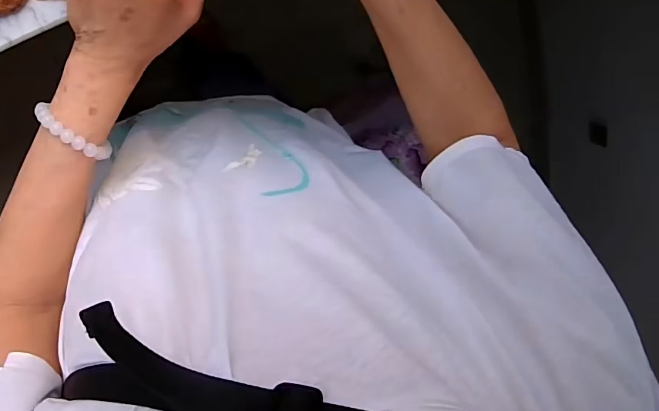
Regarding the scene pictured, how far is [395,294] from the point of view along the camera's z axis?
229 millimetres

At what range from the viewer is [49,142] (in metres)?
0.278

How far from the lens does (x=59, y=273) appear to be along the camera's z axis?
0.938ft

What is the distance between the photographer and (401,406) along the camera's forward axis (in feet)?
0.587

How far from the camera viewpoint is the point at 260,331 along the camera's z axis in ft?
0.680

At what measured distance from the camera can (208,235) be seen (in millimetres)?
267

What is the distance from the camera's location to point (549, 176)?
6.653 ft

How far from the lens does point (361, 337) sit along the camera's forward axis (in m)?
0.203

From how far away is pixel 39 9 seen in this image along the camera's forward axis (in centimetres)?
26.0
